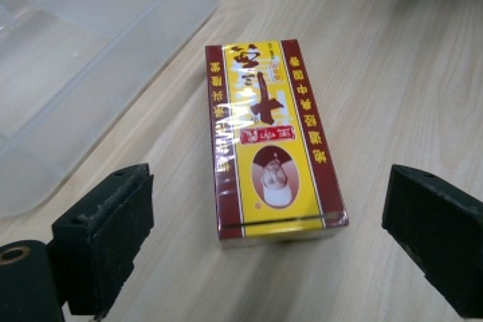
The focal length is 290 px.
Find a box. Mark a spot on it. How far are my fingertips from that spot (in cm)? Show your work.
Where the fingertips would meet: at (267, 180), depth: about 11.4 cm
Box: at (279, 200), depth: about 13.4 cm
Forward = object depth - fingertip depth = 13.4 - 11.4 = 2.0 cm
Right of the fingertips: about 0.7 cm
Down from the fingertips: about 1.1 cm
Total distance = sqrt(forward^2 + right^2 + down^2) = sqrt(2.0^2 + 0.7^2 + 1.1^2) = 2.4 cm
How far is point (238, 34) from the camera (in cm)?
21.9
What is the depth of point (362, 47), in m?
0.213
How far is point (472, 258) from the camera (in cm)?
6.5
